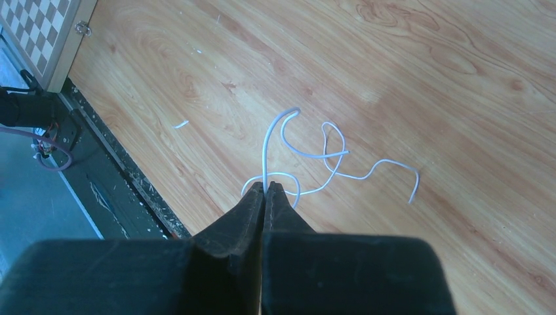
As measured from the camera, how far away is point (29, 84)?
575 mm

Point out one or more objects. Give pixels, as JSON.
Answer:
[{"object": "curly white cable", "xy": [308, 157]}]

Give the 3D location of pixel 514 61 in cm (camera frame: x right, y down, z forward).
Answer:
(19.8, -7.8, 23.1)

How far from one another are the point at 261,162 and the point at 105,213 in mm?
328

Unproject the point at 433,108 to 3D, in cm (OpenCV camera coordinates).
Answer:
(14.7, -4.4, 25.9)

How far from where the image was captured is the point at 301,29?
318mm

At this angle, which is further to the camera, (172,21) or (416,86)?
(172,21)

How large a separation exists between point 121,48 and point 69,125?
193 mm

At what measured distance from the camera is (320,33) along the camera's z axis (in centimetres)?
30.8

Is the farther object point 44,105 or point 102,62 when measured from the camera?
point 44,105

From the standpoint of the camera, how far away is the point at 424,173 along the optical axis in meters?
0.264

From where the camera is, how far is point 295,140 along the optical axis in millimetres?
326

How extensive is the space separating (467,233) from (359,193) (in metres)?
0.100

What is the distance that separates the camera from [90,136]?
20.20 inches

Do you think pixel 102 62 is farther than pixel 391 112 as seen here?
Yes

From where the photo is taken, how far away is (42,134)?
0.587 metres

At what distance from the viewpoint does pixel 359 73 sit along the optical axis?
0.290 m

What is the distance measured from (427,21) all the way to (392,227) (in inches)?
7.81
